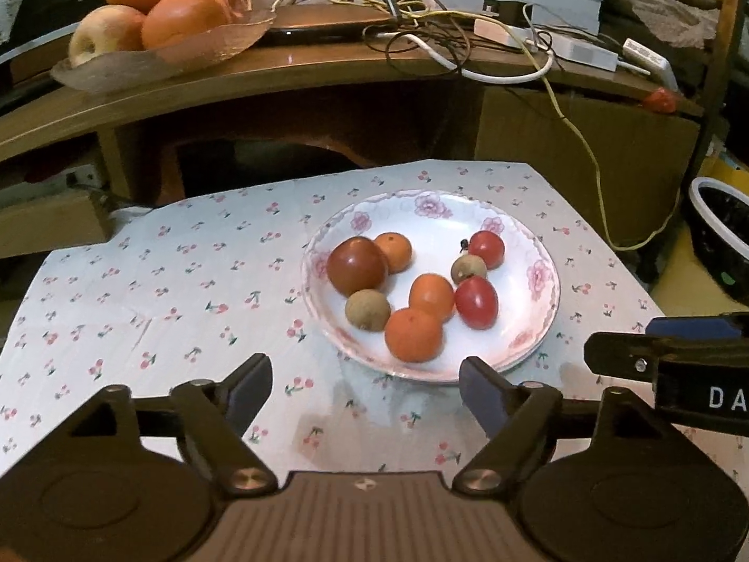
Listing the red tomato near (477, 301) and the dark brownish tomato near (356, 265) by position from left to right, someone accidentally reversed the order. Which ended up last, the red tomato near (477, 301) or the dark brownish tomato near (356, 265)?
the dark brownish tomato
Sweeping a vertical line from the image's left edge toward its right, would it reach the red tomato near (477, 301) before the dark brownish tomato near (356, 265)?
no
